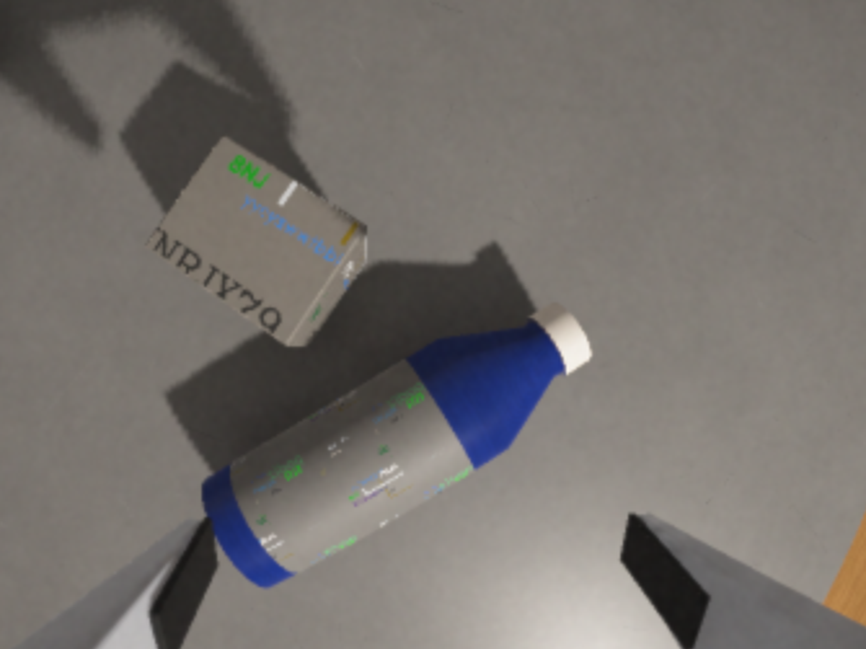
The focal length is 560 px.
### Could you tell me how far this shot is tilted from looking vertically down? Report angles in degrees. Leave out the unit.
7

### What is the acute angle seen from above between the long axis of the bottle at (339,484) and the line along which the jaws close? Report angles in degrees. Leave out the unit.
32

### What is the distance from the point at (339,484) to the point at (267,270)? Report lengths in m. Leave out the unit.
0.083

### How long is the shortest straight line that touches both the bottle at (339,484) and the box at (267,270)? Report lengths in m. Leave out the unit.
0.027

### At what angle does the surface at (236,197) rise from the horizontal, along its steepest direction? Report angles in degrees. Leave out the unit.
0

